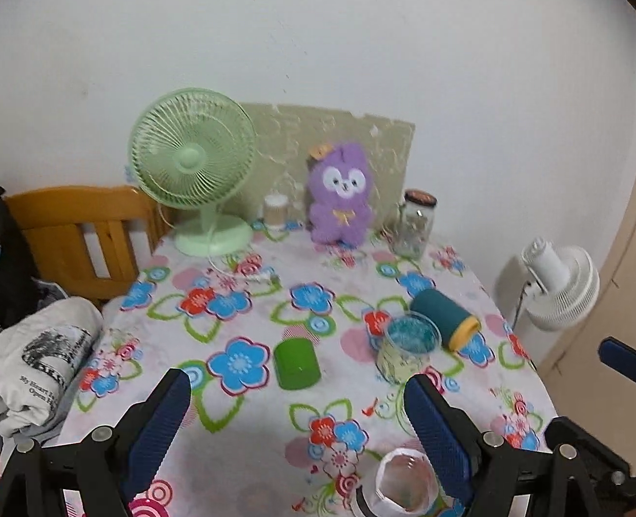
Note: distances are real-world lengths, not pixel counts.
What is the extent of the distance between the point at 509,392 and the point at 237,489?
0.404 m

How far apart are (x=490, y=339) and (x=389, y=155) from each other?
0.462 metres

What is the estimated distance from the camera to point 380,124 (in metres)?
0.637

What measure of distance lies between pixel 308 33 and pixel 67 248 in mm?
855

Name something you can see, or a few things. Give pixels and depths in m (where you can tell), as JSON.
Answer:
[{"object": "white-walled clear cup", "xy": [402, 485]}, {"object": "small container", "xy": [276, 210], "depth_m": 0.676}, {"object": "glass jar", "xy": [414, 222]}, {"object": "wooden headboard", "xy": [56, 249], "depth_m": 0.649}, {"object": "purple plush", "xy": [341, 200], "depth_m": 0.622}, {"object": "flowered tablecloth", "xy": [253, 439], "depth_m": 0.279}]

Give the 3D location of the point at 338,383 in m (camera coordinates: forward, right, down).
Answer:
(0.361, 0.029, 0.160)

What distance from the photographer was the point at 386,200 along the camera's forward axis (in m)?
0.738

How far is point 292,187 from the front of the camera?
702mm

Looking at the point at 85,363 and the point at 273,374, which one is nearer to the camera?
the point at 273,374

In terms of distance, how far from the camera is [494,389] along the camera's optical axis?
365 millimetres

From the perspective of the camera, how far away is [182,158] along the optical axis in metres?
0.421

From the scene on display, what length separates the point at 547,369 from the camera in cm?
112.9

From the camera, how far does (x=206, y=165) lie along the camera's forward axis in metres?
0.444

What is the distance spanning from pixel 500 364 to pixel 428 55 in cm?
65.7

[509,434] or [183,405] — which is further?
[509,434]

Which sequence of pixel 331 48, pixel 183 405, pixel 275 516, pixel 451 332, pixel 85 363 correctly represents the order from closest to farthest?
1. pixel 183 405
2. pixel 275 516
3. pixel 451 332
4. pixel 85 363
5. pixel 331 48

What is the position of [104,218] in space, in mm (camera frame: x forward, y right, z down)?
(629, -543, -118)

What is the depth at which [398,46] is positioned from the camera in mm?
536
